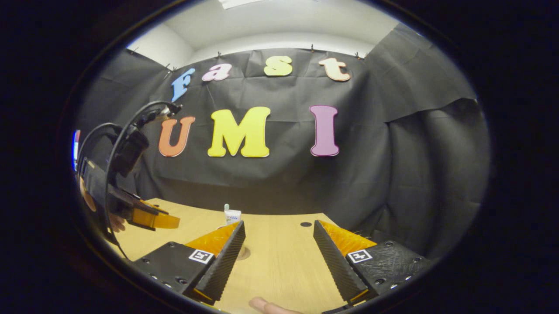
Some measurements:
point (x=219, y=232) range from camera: 4.3 inches.
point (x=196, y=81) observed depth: 31.8 inches.
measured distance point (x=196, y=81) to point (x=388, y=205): 67.4 inches.
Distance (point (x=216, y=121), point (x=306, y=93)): 22.9 inches.
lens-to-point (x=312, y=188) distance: 28.5 inches.
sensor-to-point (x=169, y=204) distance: 25.5 inches.
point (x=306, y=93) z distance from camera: 29.5 inches.
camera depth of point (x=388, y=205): 24.7 inches.
